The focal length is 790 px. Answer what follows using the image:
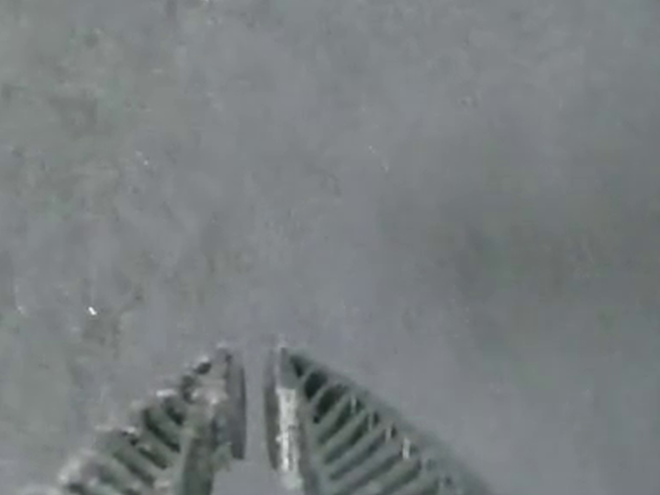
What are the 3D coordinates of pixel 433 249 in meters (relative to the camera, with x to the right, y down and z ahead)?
(0.027, 0.000, 0.204)

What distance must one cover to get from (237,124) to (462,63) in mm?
59

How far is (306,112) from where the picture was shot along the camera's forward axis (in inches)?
7.78

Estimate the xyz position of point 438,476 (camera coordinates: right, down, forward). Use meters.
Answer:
(0.013, 0.028, 0.097)

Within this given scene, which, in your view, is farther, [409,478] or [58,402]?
[58,402]

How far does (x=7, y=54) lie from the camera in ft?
0.62

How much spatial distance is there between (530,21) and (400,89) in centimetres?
3.7

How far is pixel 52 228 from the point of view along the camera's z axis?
0.19 meters

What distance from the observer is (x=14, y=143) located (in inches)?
7.45

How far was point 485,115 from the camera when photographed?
0.20 meters

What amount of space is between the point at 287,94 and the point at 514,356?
0.295 ft

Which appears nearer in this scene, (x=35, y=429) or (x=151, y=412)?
(x=151, y=412)

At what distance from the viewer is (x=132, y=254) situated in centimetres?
19.4

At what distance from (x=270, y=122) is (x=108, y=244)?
0.05 m

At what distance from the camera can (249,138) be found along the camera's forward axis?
196mm

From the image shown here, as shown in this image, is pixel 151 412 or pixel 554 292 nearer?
pixel 151 412

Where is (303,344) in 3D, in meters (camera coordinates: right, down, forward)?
(-0.007, 0.025, 0.201)

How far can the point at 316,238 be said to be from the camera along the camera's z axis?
0.20m

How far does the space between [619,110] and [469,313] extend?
0.213 feet

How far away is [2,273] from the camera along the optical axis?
19.1 centimetres

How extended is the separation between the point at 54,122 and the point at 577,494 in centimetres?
16.5
